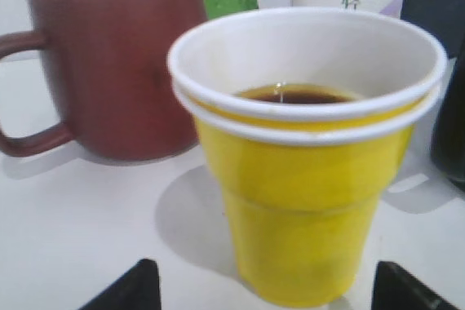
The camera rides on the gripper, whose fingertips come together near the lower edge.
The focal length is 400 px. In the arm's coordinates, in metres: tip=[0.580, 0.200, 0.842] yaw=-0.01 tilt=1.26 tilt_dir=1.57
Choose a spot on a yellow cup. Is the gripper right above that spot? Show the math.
Yellow cup: at (307, 188)
Spot straight below the gripper: (263, 300)
Gap right in the picture ~ 0.011 m
Gap up in the picture ~ 0.001 m
Picture right, in the arm's axes = (cos(yaw), sin(yaw)) = (cos(-0.01), sin(-0.01)) = (1.000, -0.010)
Picture up, in the arm's axes = (-sin(yaw), cos(yaw)) = (0.010, 1.000)
Move = gap right * picture right + gap up * picture up = 0.011 * (1.000, -0.010) + 0.001 * (0.010, 1.000) = (0.011, 0.001) m
New position = tip + move = (0.580, 0.200) + (0.011, 0.001) = (0.591, 0.201) m
Length of the move = sqrt(0.011**2 + 0.001**2) = 0.011 m
Lined up (within 0.02 m)? 0.011 < 0.02, so yes
